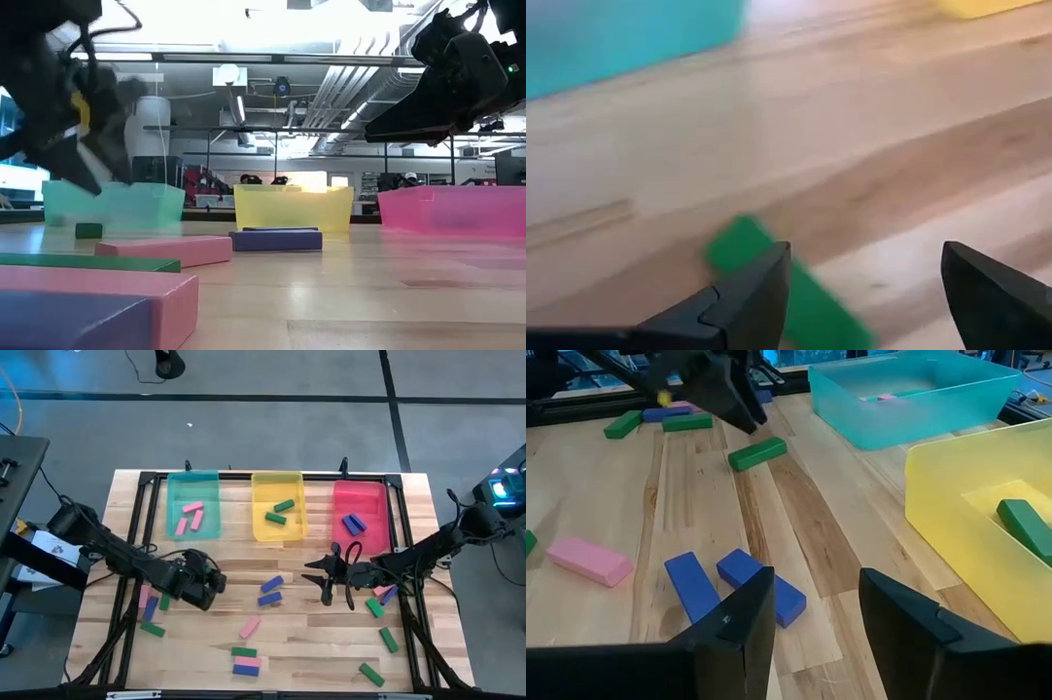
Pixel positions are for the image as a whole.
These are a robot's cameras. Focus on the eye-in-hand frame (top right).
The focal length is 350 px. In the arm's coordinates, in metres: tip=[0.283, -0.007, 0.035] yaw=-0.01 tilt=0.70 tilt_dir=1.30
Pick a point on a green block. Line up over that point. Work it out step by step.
Green block: at (798, 303)
Where the gripper would land: (834, 277)
Gap right in the picture ≈ -0.017 m
Gap up in the picture ≈ -0.011 m
Picture right, in the arm's axes = (cos(yaw), sin(yaw)) = (cos(-0.01), sin(-0.01)) = (1.000, -0.010)
Picture up, in the arm's axes = (-sin(yaw), cos(yaw)) = (0.010, 1.000)
Move = gap right · picture right + gap up · picture up = -0.017 · (1.000, -0.010) + (-0.011) · (0.010, 1.000) = (-0.017, -0.011) m
Target = tip + move = (0.283, -0.007) + (-0.017, -0.011) = (0.266, -0.018) m
Length of the move = √((-0.017)² + (-0.011)²) = 0.02025 m
Lined up before the move (within 0.02 m)? 0.02025 ≥ 0.02, so no
